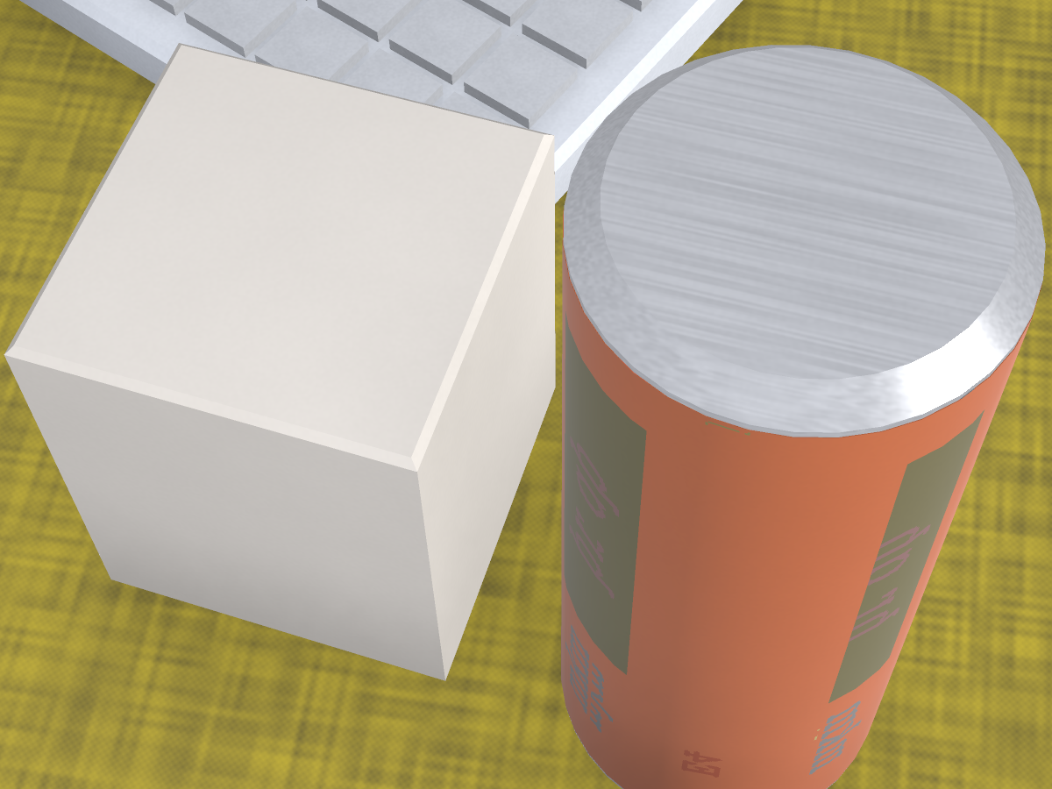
The can at <772, 401> — depth?
(a) 0.441 m (b) 0.290 m (c) 0.672 m (d) 0.190 m

d

The block at <302, 353> — depth?
(a) 0.512 m (b) 0.261 m

b

The spot at pixel <55, 574> — depth?
(a) 0.669 m (b) 0.468 m (c) 0.328 m

c

The spot at pixel <17, 32> — depth?
(a) 0.589 m (b) 0.395 m

b

The spot at pixel <678, 435> — depth?
(a) 0.028 m (b) 0.199 m (c) 0.054 m (d) 0.103 m

b

The spot at pixel <430, 430> — depth?
(a) 0.255 m (b) 0.379 m (c) 0.565 m

a

